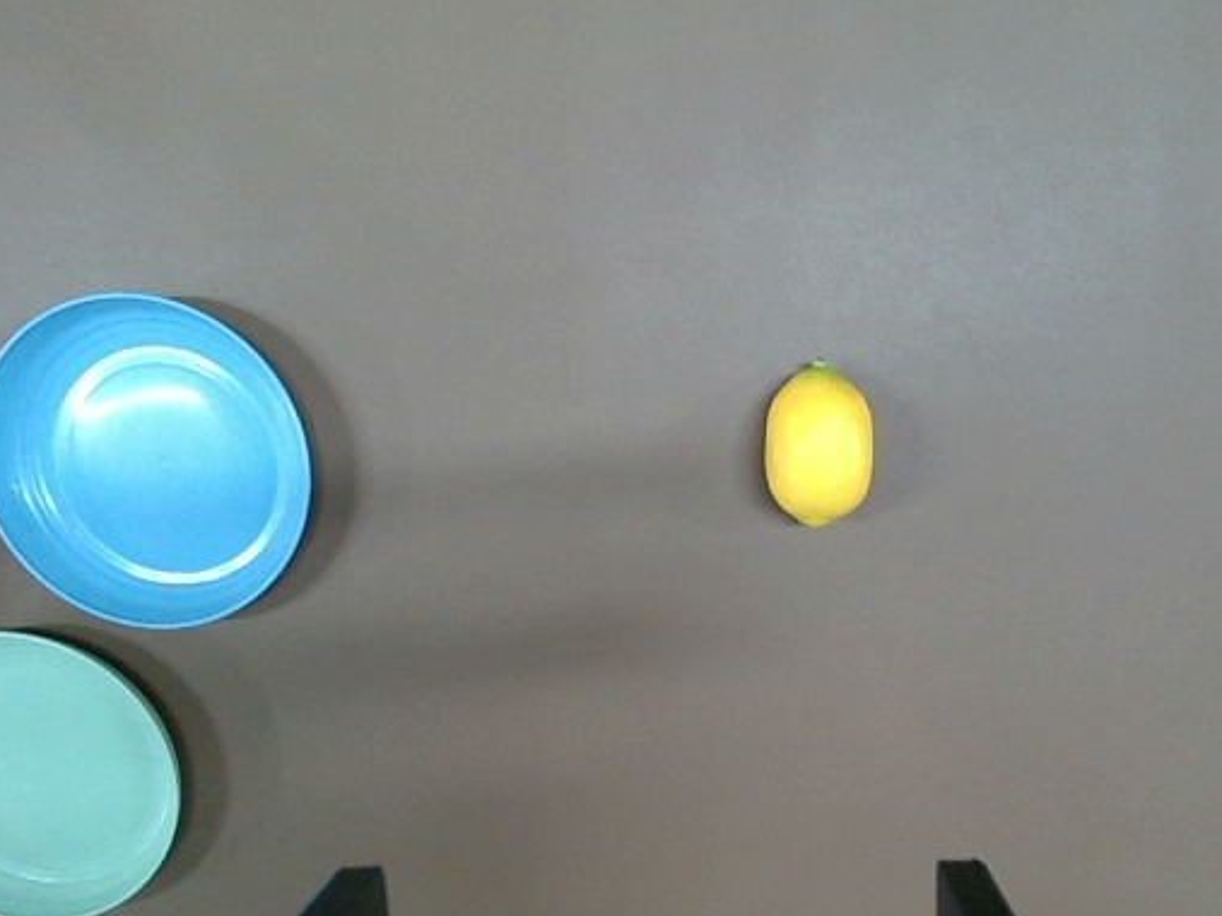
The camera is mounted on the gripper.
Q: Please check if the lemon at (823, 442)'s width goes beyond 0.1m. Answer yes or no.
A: no
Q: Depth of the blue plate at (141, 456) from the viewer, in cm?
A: That's 55cm.
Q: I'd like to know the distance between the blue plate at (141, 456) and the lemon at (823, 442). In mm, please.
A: I get 405mm.
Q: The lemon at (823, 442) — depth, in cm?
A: It's 50cm away.
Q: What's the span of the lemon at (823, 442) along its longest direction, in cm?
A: close to 9cm
